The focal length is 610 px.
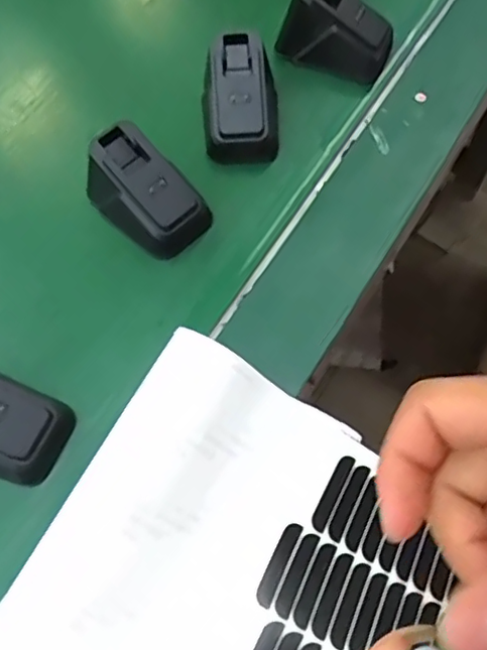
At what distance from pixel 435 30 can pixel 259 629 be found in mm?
364

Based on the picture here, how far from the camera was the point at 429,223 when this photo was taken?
1.180 meters

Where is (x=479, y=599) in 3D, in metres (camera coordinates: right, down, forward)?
(0.064, 0.074, 0.160)

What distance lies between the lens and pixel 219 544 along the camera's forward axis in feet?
0.838

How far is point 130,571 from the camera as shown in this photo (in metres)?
0.238

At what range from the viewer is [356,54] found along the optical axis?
1.244 feet

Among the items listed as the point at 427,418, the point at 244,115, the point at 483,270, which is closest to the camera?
the point at 427,418

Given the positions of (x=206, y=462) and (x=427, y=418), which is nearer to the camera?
(x=427, y=418)

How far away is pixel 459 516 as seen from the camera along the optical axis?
18.9cm

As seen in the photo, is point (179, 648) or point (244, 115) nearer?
point (179, 648)

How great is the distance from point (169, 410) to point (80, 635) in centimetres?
9.2

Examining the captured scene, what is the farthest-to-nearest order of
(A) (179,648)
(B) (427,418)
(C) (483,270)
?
(C) (483,270)
(A) (179,648)
(B) (427,418)

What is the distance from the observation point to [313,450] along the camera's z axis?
280 mm

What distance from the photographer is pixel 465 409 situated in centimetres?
17.4

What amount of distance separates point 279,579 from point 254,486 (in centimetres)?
4.1

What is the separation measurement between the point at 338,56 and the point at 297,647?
331mm

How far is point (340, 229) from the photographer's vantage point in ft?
1.167

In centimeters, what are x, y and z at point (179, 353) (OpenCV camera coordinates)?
(-2.8, 1.2, 26.6)

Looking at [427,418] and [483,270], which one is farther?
[483,270]

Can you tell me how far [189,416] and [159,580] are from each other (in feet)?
0.219

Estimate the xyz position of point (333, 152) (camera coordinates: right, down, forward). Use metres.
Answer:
(0.054, -0.103, 0.370)

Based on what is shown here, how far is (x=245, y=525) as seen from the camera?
26.3cm

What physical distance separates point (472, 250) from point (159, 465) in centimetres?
105.1
